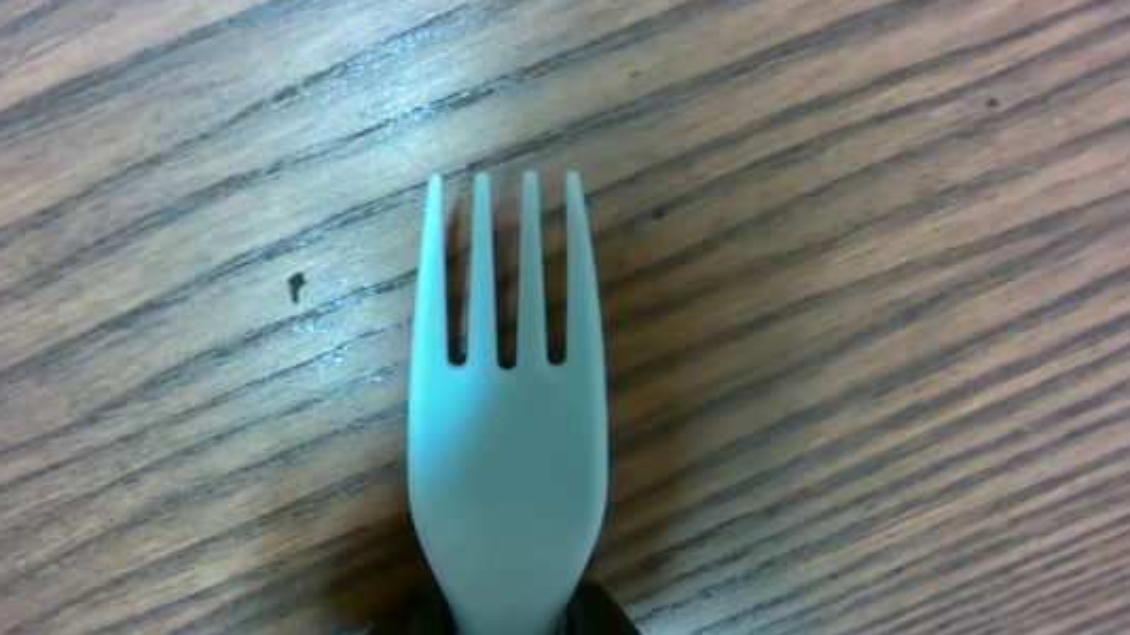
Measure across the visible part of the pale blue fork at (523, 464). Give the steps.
Real size ≈ 2.4 cm
Edge pixels: (409, 464), (606, 464)
Size in pixels = 606 − 409 = 197 px
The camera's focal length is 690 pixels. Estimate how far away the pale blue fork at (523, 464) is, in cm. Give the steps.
Distance = focal length × real size ÷ size in pixels = 690 × 2.4 ÷ 197 = 8.4 cm
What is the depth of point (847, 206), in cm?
8.6
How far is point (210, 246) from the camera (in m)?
0.09
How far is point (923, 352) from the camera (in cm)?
9.0
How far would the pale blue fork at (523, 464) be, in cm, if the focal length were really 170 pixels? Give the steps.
Distance = focal length × real size ÷ size in pixels = 170 × 2.4 ÷ 197 = 2.1 cm
